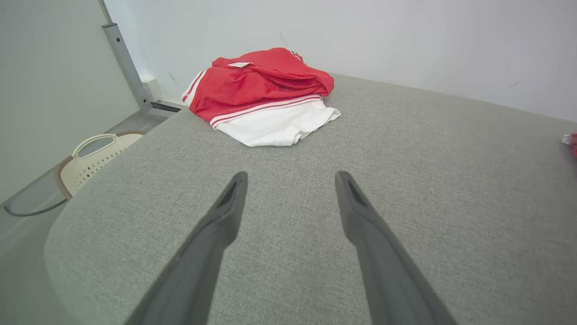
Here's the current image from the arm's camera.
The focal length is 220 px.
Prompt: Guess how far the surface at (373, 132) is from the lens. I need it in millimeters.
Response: Somewhere near 277 mm.

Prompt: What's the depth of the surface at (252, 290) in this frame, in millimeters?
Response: The surface at (252, 290) sits about 165 mm away.

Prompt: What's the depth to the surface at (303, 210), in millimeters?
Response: That's 206 mm.

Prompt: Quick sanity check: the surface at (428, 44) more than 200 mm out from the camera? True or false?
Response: true

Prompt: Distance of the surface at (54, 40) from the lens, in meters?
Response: Roughly 0.556 m.

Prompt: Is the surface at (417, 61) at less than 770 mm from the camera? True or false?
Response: true

